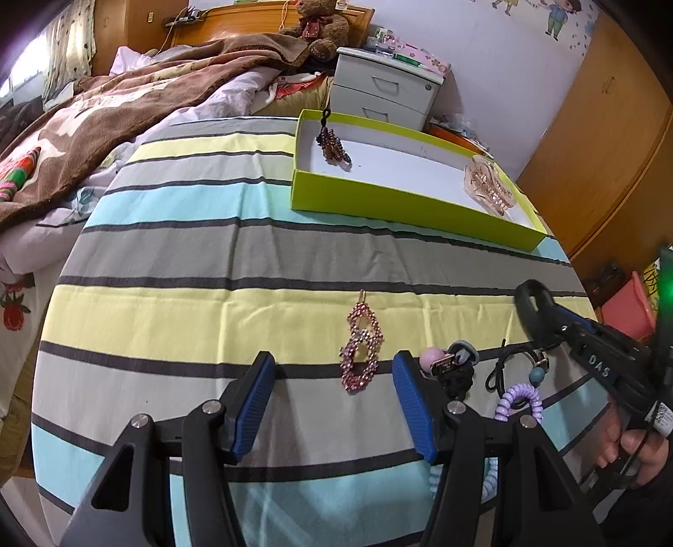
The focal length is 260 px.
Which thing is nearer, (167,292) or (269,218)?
(167,292)

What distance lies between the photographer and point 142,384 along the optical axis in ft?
0.32

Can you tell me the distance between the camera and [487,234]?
0.682 feet

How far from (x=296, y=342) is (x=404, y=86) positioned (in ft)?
3.14

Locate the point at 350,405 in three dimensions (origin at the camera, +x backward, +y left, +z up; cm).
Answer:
(-11.8, -0.8, -5.7)

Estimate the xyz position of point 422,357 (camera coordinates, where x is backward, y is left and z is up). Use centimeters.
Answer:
(-13.4, -5.0, -3.7)

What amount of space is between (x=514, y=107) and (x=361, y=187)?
138.7 cm

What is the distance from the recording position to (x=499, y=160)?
3.493 ft

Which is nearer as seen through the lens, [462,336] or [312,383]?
[312,383]

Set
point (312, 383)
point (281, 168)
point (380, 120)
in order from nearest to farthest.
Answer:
point (312, 383) → point (281, 168) → point (380, 120)

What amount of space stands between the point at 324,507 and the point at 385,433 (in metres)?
0.05

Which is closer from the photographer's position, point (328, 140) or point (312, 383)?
point (312, 383)

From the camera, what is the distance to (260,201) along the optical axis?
181 mm

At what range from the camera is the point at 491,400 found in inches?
5.18

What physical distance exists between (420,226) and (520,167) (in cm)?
140.8

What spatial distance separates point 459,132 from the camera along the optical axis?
96.2 cm

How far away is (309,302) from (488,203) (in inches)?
9.33

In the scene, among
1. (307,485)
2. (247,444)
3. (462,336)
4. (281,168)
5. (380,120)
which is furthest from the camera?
(380,120)

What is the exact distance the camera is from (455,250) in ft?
0.65

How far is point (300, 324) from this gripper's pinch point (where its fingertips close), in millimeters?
24

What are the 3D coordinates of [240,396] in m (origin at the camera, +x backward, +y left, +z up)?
(-0.082, 0.033, -0.038)

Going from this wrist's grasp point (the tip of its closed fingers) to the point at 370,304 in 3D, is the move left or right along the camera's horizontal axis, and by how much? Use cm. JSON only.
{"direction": "right", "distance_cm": 2.3}

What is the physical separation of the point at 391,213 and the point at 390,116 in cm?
85.7

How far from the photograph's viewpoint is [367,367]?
13.0cm

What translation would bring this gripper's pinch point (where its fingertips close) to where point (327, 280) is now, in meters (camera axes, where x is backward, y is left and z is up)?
(-0.024, 0.003, 0.040)

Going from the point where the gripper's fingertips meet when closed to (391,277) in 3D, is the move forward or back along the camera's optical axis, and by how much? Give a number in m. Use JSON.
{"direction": "forward", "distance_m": 0.036}

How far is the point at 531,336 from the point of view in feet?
0.54
